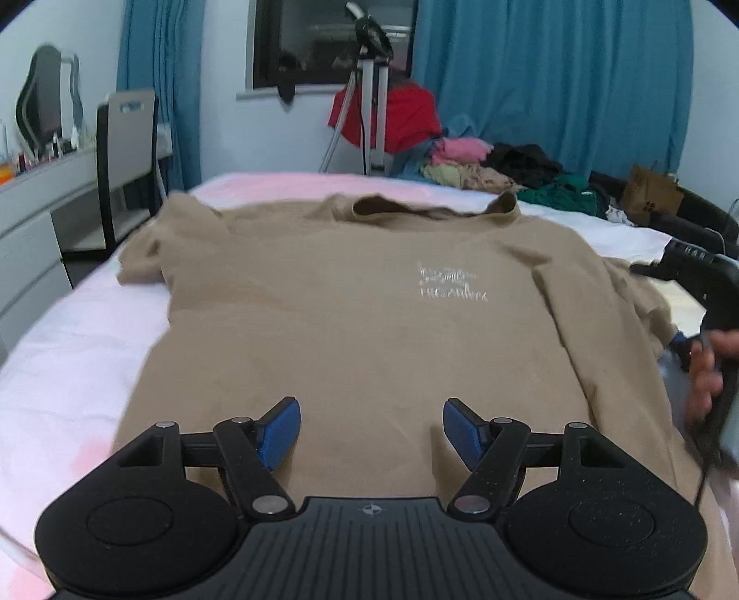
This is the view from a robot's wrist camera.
The range from the camera to the tripod located at column 370, row 93 is 87.5 centimetres.
A straight line from the red garment located at column 407, row 116 to the chair located at column 127, row 153 would be 102.1 centimetres long.
In camera coordinates, the cardboard box located at column 649, row 194 has a depth of 117.8 centimetres.
In camera coordinates, the tan T-shirt located at column 370, row 314 has a depth of 25.3 centimetres.
